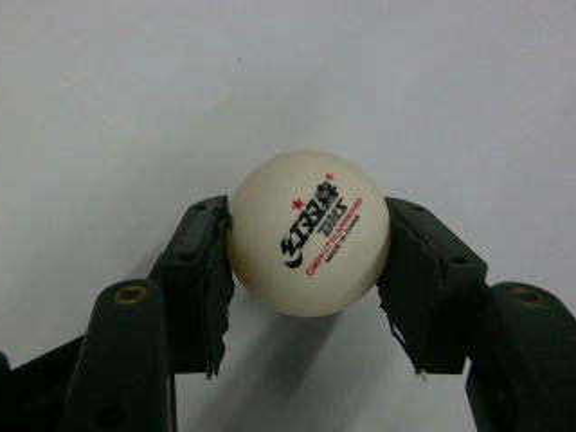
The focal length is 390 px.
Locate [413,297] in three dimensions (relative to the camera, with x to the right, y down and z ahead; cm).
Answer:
(2.4, 1.6, 7.5)

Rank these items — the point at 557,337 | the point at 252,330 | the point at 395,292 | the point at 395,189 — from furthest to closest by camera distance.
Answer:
the point at 395,189 > the point at 252,330 > the point at 395,292 > the point at 557,337

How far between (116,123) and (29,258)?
56mm

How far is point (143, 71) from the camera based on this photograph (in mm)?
152

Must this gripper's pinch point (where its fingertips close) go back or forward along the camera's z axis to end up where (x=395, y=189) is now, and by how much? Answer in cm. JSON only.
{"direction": "forward", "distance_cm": 2.6}

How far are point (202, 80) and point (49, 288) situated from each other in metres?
0.093

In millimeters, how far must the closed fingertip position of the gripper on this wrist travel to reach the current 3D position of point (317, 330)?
29

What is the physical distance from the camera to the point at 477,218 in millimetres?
138

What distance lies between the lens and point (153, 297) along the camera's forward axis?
0.215 ft

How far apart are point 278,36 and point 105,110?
0.076 m

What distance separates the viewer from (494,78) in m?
0.162

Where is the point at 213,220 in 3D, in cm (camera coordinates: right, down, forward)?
(-1.6, 0.1, 8.5)

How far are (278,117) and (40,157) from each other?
8.7 centimetres

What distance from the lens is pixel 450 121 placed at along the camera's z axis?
0.153 metres

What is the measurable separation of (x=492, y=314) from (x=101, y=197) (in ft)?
0.393

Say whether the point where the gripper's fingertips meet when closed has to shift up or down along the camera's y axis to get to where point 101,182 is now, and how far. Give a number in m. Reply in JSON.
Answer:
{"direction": "up", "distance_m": 0.019}

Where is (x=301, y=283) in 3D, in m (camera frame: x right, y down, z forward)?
(0.002, 0.012, 0.071)

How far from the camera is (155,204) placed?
0.431 ft

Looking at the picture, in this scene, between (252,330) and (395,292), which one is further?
(252,330)

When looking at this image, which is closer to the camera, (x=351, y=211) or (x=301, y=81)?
(x=351, y=211)

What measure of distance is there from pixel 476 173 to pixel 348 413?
9.4cm

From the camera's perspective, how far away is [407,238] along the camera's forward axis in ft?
0.258

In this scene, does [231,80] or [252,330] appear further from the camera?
[231,80]

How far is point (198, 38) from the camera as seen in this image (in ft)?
0.526

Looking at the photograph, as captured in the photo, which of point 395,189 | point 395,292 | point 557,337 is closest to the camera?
point 557,337

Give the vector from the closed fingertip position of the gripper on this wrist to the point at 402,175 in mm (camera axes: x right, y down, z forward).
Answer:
(37, -22, 28)

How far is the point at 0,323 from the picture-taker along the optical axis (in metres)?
0.113
